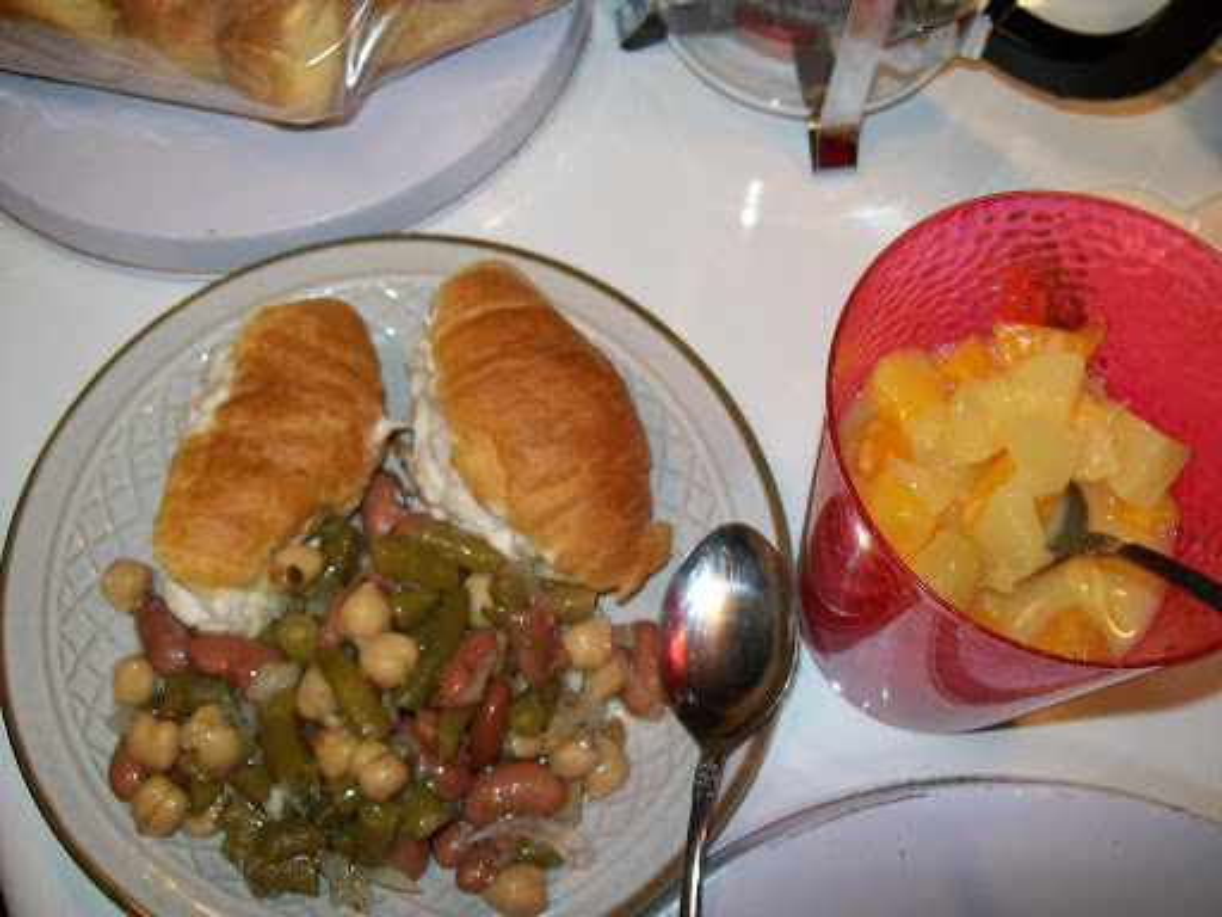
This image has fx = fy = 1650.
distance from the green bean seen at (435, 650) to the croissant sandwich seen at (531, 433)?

58 millimetres

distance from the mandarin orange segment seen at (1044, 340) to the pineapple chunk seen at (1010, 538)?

51 millimetres

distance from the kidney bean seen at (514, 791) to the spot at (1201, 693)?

172 millimetres

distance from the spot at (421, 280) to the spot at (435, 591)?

85 millimetres

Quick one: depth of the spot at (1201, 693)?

409 millimetres

